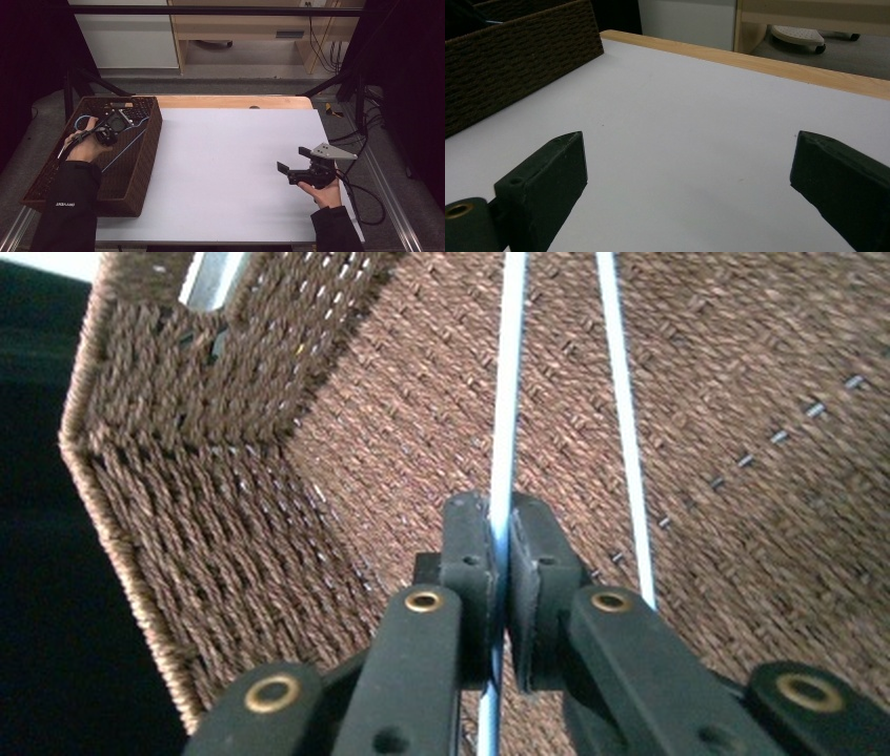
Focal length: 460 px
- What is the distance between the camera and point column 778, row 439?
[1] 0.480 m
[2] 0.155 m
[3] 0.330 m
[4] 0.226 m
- 2
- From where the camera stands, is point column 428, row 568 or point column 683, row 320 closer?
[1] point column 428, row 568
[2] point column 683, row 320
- 1
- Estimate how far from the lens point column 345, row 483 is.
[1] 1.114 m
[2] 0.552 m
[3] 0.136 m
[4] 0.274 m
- 4
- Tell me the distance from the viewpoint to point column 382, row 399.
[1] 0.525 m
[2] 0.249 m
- 2
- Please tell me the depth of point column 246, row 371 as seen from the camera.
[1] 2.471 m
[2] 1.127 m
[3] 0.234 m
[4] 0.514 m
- 3
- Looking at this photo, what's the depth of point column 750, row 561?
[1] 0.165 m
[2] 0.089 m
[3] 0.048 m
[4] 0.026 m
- 1
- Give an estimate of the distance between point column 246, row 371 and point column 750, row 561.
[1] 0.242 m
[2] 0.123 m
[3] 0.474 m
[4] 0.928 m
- 1
